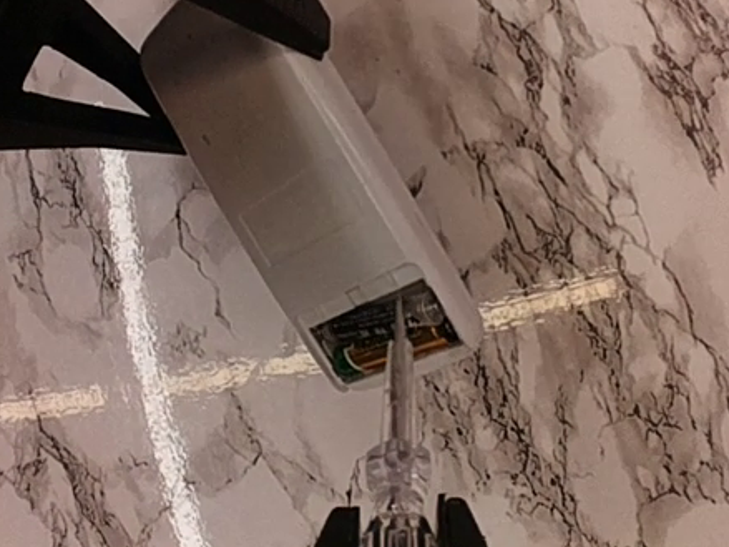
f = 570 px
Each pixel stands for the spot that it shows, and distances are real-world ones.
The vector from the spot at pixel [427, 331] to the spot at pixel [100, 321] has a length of 5.6 in.
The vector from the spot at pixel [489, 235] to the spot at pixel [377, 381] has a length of 3.2 in.
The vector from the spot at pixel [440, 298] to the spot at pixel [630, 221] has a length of 4.6 in.
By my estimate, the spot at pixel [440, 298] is 5.9 in from the camera.
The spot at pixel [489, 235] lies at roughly 8.7 in from the camera.
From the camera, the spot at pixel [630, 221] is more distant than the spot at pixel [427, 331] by 2.5 in.
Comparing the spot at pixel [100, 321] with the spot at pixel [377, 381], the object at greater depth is the spot at pixel [100, 321].
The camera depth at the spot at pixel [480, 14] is 9.1 in.
